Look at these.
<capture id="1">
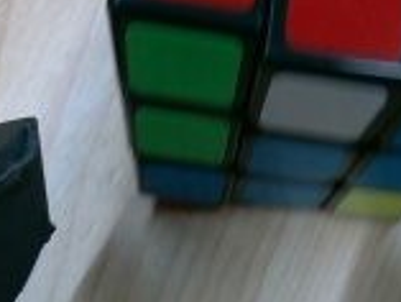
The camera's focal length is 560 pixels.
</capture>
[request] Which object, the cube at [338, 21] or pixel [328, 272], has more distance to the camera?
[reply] pixel [328, 272]
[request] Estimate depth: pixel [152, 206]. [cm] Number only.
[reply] 11.8
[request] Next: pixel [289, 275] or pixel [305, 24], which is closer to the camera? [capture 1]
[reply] pixel [305, 24]
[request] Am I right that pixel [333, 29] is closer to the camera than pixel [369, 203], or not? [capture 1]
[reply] yes
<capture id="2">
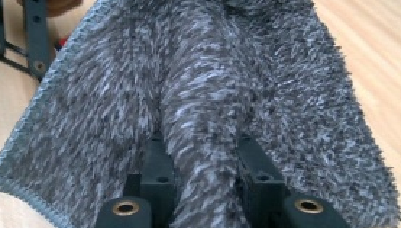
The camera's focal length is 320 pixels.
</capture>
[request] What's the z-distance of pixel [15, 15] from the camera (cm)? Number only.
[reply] 28.0
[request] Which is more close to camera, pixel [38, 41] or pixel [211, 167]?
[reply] pixel [211, 167]
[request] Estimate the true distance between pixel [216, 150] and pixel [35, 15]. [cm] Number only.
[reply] 12.7
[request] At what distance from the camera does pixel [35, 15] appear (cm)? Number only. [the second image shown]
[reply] 15.5
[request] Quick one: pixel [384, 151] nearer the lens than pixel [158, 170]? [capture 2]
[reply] no
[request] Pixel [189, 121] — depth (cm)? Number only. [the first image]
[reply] 8.7
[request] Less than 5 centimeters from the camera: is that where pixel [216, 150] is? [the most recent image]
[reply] no
